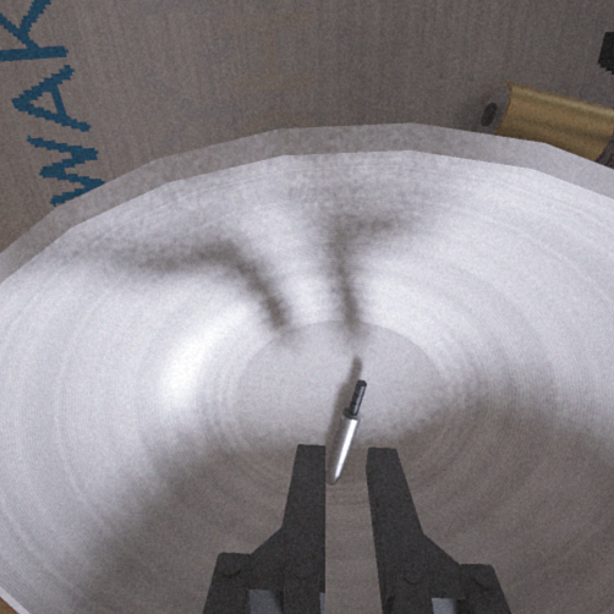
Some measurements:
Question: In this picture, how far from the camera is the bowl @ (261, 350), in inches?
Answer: ~4.8 inches

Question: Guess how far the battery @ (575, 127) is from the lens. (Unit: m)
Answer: ~0.079 meters

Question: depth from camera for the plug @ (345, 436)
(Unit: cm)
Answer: ~12.7 centimeters

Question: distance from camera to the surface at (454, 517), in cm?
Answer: ~13.9 centimeters

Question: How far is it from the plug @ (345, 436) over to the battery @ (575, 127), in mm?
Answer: ~107 millimeters

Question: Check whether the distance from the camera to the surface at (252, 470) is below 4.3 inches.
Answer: no

